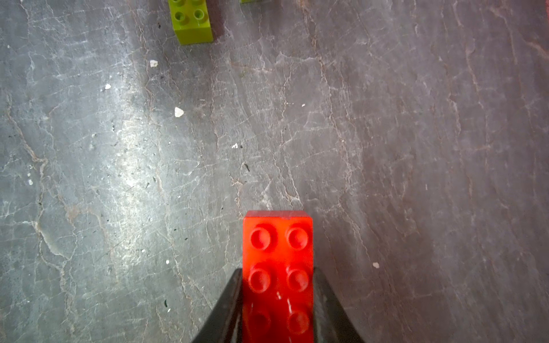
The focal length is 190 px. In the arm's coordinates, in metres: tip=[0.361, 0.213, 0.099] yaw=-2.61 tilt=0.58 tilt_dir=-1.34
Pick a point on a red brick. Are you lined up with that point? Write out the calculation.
Red brick: pixel (277, 267)
Where the gripper would land: (273, 277)
Offset right in the image ≈ 0.001 m
Offset up in the image ≈ 0.009 m
Image right, in the arm's axes = (cos(yaw), sin(yaw)) = (cos(-2.61), sin(-2.61)) = (-0.862, -0.507)
Image up, in the arm's axes = (-sin(yaw), cos(yaw)) = (0.507, -0.862)
Move = offset right · image right + offset up · image up = 0.001 · (-0.862, -0.507) + 0.009 · (0.507, -0.862) = (0.004, -0.008) m
Goal = tip + move = (0.361, 0.213) + (0.004, -0.008) = (0.365, 0.205) m
Length of the move = √(0.004² + (-0.008)²) = 0.009 m
Lined up (within 0.02 m)? 0.009 < 0.02, so yes
